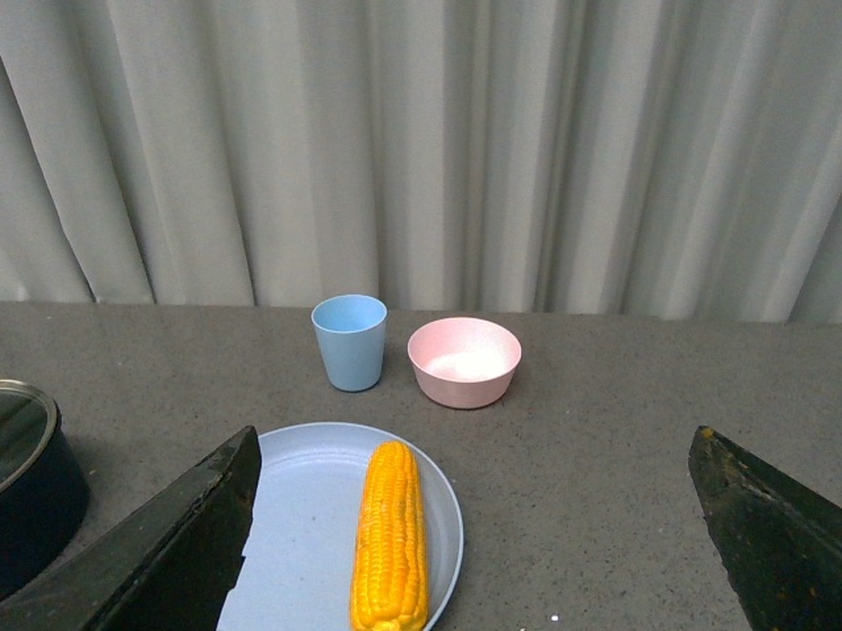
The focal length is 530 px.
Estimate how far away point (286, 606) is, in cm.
34.8
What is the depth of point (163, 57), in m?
0.541
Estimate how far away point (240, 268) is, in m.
0.694
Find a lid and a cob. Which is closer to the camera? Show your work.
Lid: pixel (28, 410), depth ≈ 42.4 cm
Cob: pixel (390, 598), depth ≈ 30.5 cm
Compare the depths: 30.5 < 42.4
Closer: cob
